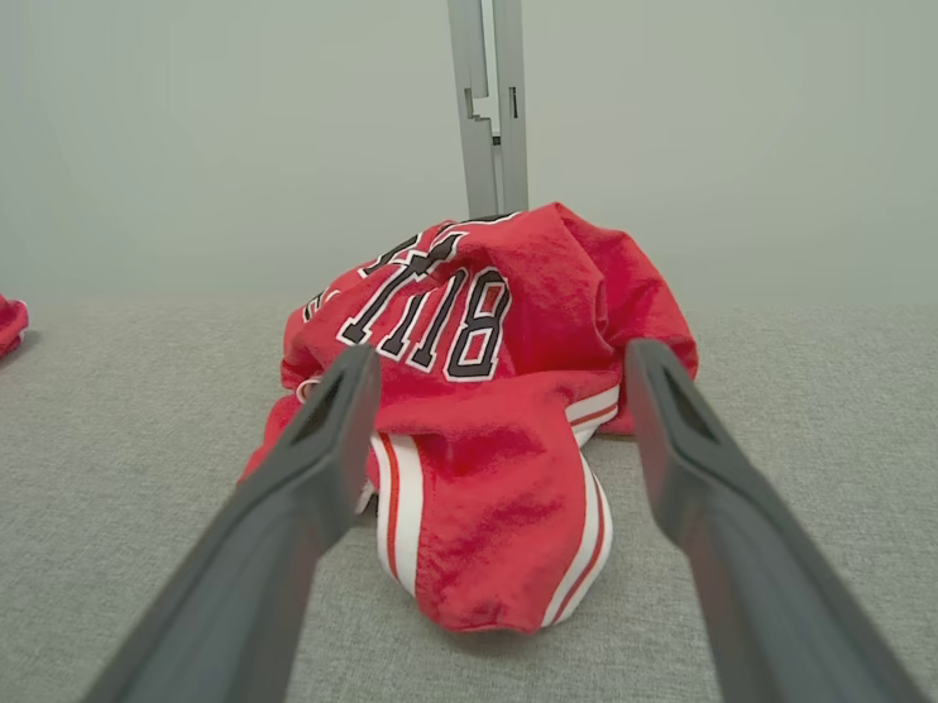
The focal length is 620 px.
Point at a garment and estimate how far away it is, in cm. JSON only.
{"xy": [499, 309], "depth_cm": 31.1}
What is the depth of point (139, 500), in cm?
31.4
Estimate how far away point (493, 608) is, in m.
0.217
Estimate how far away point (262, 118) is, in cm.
80.5
